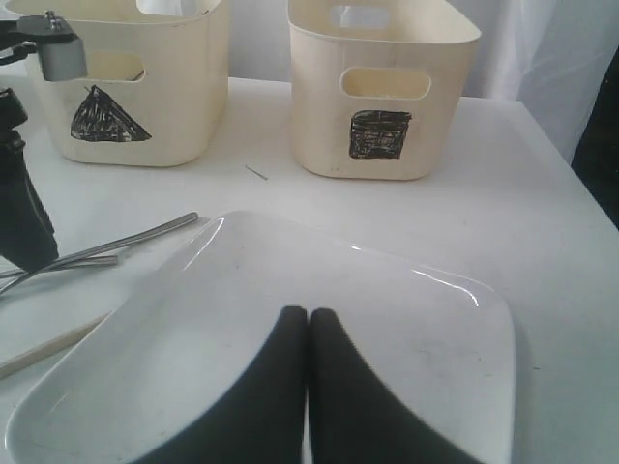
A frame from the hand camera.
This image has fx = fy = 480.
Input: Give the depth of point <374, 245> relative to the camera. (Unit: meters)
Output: About 0.426 meters.
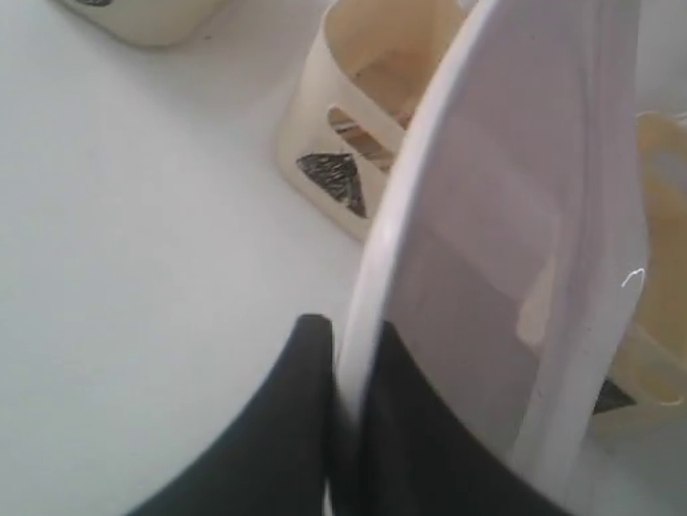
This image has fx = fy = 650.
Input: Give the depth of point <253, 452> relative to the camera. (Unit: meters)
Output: About 0.081 meters.
